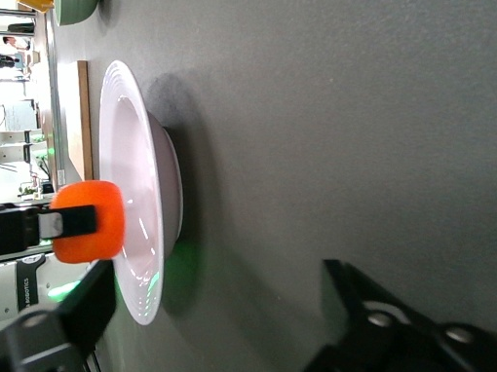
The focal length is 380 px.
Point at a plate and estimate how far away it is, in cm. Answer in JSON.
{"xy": [137, 154], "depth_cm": 36.9}
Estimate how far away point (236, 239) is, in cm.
22.1
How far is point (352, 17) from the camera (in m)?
0.13
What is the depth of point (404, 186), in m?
0.12
